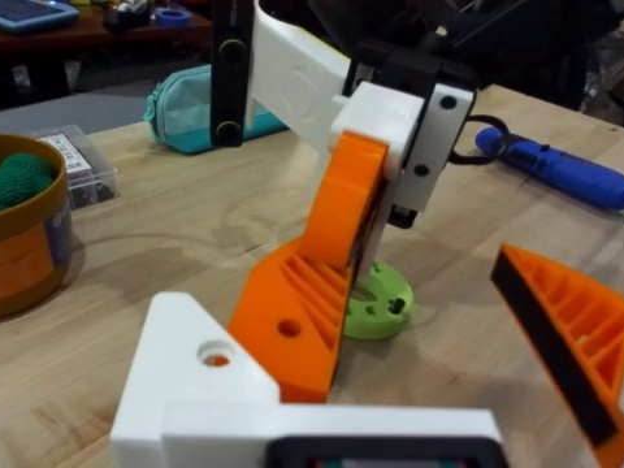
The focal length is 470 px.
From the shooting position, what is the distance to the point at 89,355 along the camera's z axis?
1.059ft

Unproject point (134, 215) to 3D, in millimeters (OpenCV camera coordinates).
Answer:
(-179, -19, 464)

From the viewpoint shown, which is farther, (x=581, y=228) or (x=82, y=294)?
(x=581, y=228)

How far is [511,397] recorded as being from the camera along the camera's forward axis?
346mm

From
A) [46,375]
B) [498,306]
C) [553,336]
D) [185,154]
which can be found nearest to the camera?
[553,336]

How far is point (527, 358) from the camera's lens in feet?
1.237

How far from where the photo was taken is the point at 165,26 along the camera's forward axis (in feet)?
4.491

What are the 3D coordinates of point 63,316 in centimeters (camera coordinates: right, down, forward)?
(-19.0, 6.3, 34.8)

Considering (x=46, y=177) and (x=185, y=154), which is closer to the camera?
(x=46, y=177)

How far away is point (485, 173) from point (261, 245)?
12.83 inches

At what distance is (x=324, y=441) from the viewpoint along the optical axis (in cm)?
6.5

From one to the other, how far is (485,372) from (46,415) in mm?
303

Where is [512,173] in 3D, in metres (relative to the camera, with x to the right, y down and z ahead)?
(0.255, -0.077, 0.626)

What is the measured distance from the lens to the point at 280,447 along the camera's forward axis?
0.207 feet

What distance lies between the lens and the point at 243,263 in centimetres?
42.7

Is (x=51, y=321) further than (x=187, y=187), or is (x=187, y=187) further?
(x=187, y=187)

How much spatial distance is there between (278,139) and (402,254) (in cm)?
27.0

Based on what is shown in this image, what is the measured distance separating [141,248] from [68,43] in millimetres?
1011

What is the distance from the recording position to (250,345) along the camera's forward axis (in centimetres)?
9.7

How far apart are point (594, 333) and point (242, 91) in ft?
0.749

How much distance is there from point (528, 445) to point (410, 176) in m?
0.206

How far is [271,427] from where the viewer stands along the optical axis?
66mm

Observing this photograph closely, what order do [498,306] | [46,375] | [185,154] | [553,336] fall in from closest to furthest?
[553,336] < [46,375] < [498,306] < [185,154]
